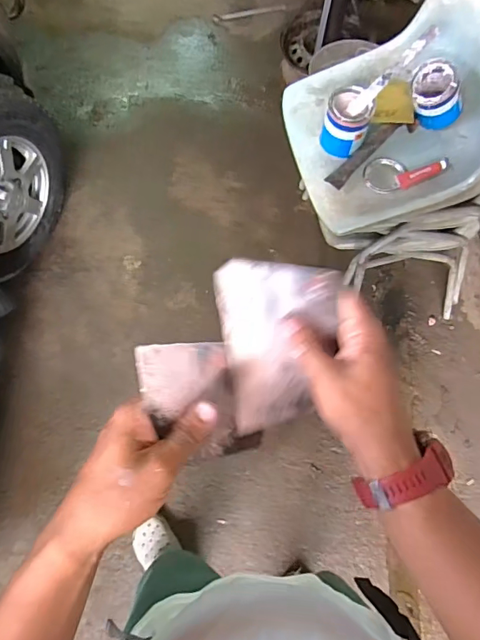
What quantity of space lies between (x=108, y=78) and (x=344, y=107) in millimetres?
1428

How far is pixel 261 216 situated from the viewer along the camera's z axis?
1772 mm

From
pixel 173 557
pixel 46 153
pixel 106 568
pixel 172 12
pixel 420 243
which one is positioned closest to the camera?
pixel 173 557

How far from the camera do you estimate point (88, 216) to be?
5.993 ft

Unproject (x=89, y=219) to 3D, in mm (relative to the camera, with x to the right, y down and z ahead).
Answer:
(-582, -389, 1822)

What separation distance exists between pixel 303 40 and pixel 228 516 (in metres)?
1.79

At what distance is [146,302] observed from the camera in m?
1.61

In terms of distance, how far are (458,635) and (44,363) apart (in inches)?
57.53

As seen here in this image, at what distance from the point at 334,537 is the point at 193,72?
189.1 cm

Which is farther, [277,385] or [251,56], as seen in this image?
[251,56]

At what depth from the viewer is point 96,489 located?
12.90 inches

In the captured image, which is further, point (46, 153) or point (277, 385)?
point (46, 153)

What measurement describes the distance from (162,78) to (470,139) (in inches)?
57.29

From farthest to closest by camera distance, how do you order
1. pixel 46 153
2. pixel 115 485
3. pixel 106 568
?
pixel 46 153 → pixel 106 568 → pixel 115 485

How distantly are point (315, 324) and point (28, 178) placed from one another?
146.5cm

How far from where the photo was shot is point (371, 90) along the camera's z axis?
3.390 feet

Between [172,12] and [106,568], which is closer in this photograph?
[106,568]

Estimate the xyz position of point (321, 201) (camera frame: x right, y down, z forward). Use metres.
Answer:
(0.190, -0.277, 1.101)

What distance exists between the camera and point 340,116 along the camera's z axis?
1060 mm

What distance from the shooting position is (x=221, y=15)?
2.15 m

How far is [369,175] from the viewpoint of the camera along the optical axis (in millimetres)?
1121

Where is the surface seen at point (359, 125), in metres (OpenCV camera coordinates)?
(0.267, -0.434, 1.049)

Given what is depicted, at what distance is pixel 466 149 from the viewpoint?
106.2 cm
